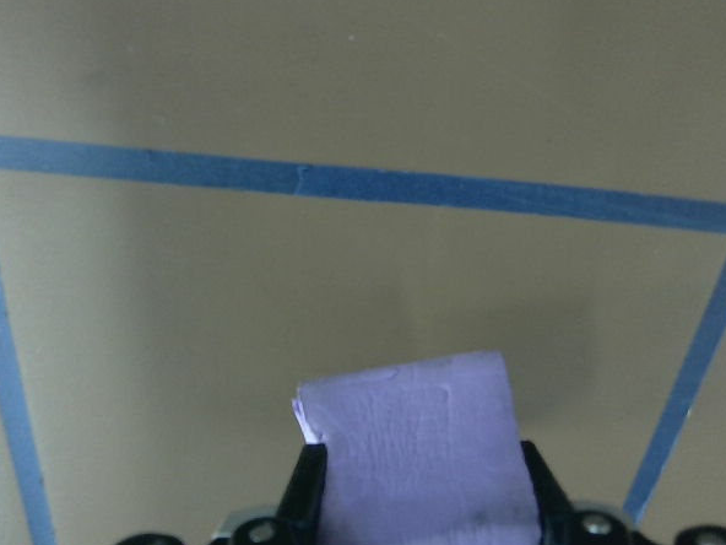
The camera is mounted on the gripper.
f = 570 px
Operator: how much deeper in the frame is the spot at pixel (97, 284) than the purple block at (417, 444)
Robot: 34 mm
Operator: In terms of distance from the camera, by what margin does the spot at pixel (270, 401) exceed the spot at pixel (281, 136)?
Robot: 44 mm
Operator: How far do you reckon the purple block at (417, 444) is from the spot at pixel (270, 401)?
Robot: 75 mm
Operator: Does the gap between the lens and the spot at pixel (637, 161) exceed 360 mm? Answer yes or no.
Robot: No
